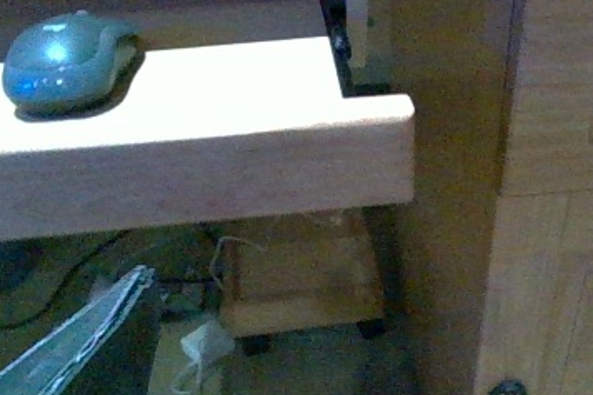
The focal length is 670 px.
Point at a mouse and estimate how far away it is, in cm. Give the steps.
Position in the image: (64, 62)
Endpoints: (3, 77), (134, 49)
Apparent span = sqrt((134 - 3)**2 + (77 - 49)**2) = 134 px
Physical span ~ 6.3 cm
Depth = focal length * physical span / apparent span = 670 * 6.3 / 134 = 31.5 cm
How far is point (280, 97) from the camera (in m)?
0.323
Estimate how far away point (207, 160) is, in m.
0.266
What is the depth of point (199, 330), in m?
1.099
